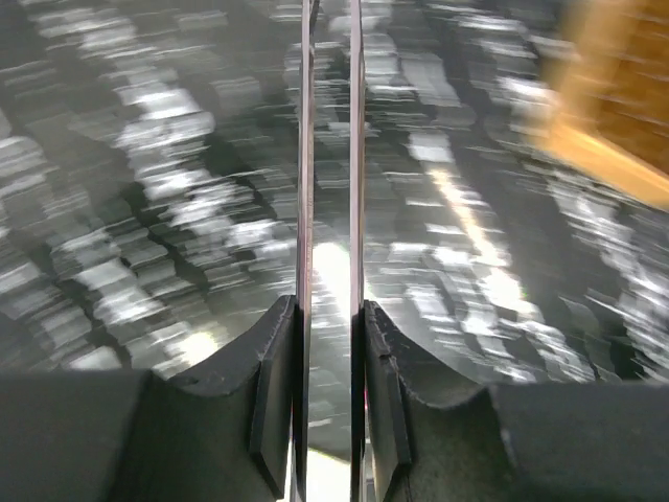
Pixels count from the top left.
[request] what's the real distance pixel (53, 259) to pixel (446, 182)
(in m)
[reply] ~0.371 metres
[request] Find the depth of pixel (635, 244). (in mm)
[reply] Estimated at 449 millimetres.
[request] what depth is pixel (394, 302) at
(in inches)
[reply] It's about 15.9 inches away.
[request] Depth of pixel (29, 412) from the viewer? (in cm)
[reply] The depth is 3.1 centimetres.
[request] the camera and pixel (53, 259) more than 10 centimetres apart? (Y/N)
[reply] Y.
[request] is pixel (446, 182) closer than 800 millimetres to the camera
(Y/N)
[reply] Y.
